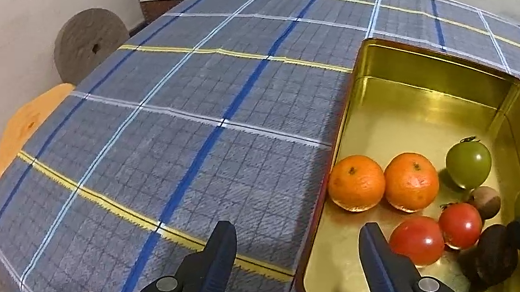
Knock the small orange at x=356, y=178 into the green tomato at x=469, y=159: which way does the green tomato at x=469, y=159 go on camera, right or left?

right

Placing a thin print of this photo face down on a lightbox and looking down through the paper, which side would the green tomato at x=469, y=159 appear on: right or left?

left

